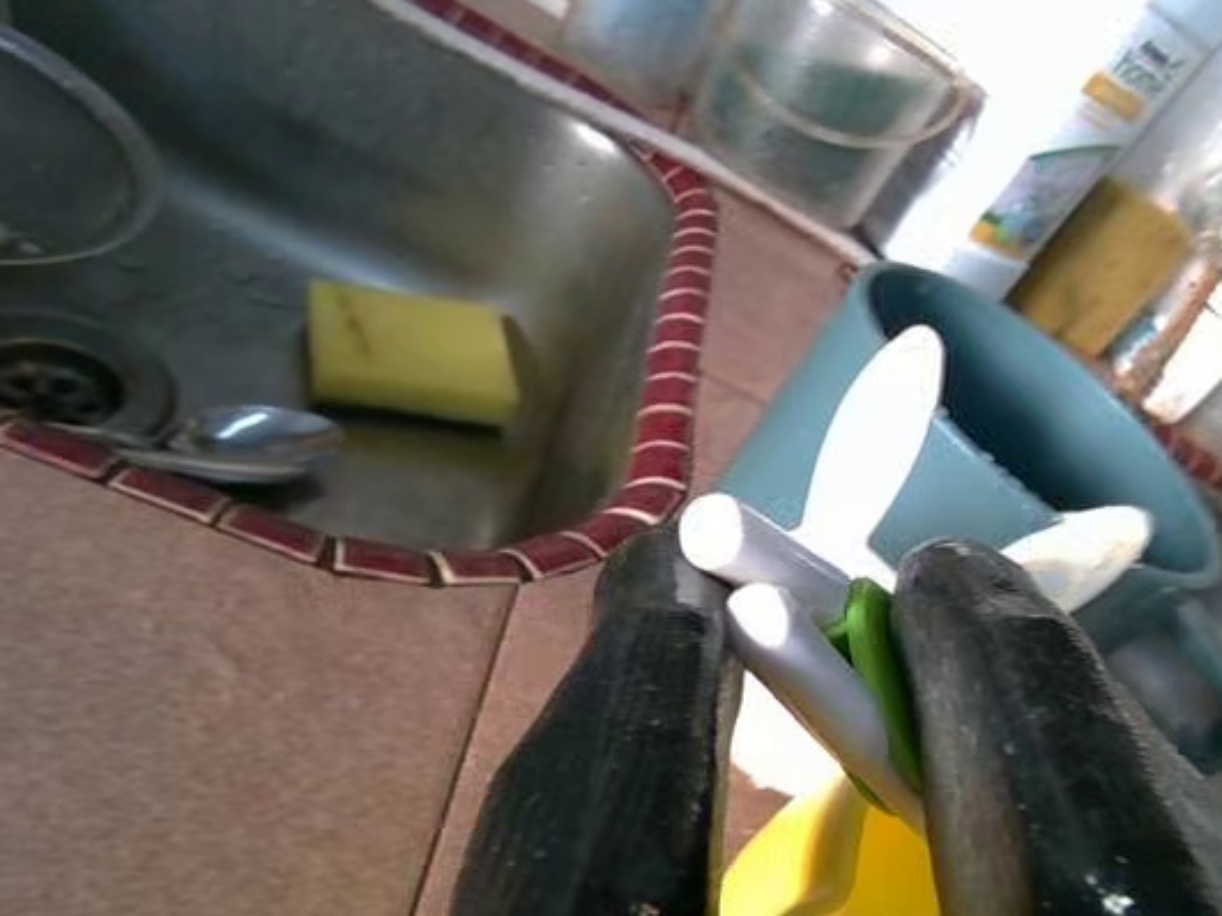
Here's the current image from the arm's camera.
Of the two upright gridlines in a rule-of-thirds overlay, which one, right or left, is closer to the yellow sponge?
left

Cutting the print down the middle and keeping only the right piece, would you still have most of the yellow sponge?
no

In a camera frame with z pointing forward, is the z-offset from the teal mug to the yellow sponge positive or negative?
positive

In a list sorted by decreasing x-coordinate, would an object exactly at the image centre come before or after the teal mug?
after

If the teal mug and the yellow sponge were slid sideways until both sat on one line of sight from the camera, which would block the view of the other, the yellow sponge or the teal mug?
the teal mug

